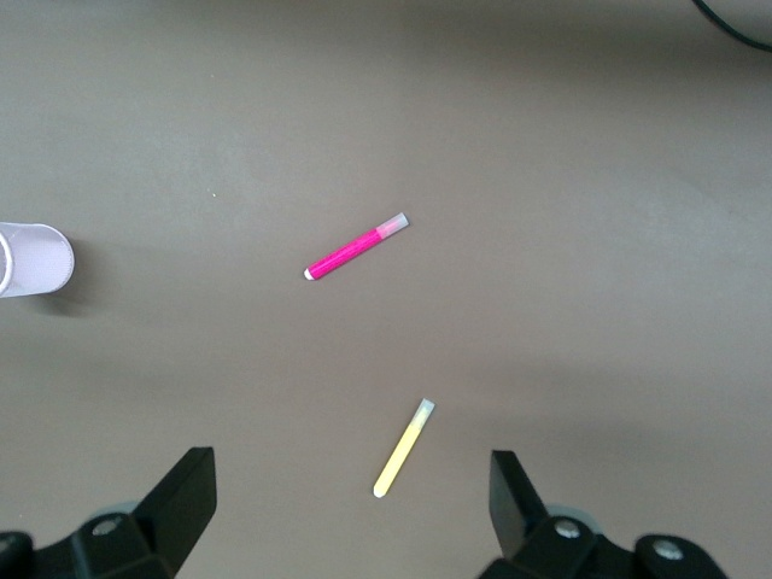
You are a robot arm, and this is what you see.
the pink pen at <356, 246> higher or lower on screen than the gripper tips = higher
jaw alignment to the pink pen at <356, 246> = left 0.023m, up 0.067m
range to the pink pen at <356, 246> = 0.541m
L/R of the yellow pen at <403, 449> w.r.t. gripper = right
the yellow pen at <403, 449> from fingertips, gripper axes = right 0.032m, down 0.175m, forward 0.379m
